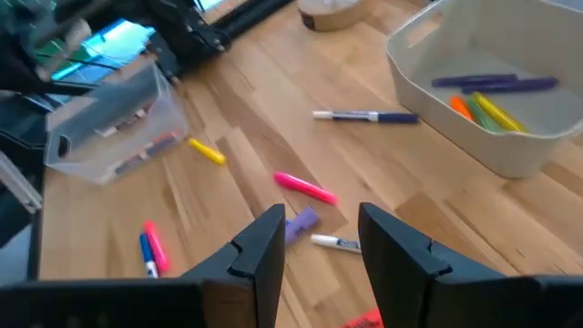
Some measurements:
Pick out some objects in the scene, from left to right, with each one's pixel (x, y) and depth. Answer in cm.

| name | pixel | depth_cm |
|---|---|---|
| clear plastic container | [99, 136] | 54.9 |
| blue and white marker | [148, 257] | 36.4 |
| red object | [160, 259] | 36.1 |
| yellow highlighter | [213, 155] | 42.5 |
| pink highlighter | [286, 180] | 36.1 |
| purple marker | [307, 219] | 32.0 |
| white marker | [332, 241] | 30.4 |
| blue and white marker | [357, 116] | 37.6 |
| orange highlighter | [457, 103] | 33.9 |
| green highlighter | [480, 117] | 32.4 |
| purple marker | [494, 78] | 33.9 |
| yellow highlighter | [506, 121] | 30.7 |
| beige plastic bin | [525, 37] | 31.8 |
| purple marker | [545, 83] | 31.5 |

